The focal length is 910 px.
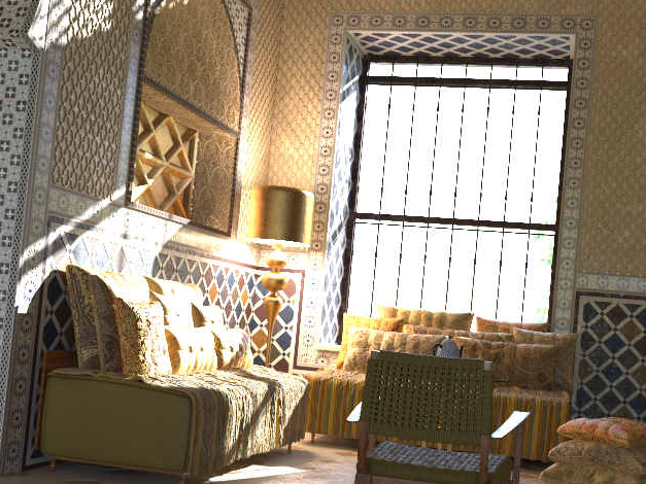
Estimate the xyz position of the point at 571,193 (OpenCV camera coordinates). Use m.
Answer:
(2.91, -0.57, 10.58)

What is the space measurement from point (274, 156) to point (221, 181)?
54.7 inches

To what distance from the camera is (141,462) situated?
6700 millimetres

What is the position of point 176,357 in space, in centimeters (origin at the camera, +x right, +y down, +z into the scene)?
(-121, 96, 759)

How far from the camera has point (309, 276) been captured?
1134 centimetres

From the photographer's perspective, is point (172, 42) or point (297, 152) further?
point (297, 152)

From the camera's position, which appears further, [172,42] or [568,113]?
[568,113]

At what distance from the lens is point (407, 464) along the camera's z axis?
4561mm

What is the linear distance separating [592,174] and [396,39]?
3.07 m

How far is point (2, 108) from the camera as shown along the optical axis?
271 inches

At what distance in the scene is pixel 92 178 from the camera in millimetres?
7652

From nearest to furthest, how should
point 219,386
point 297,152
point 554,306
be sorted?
point 219,386
point 554,306
point 297,152

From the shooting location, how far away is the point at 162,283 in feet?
27.9

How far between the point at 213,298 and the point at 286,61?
3.37 meters

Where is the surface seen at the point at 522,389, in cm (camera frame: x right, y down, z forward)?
(214, 158, 960)

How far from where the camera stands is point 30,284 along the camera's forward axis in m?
6.89

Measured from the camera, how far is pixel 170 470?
6.65 m

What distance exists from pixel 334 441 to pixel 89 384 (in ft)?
12.8

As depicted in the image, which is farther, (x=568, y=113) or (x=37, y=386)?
(x=568, y=113)

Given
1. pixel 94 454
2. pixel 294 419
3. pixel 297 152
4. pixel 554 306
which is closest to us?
pixel 94 454

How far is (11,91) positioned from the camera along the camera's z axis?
688 cm

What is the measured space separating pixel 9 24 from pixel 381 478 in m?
4.34

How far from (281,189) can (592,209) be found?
3.61 m
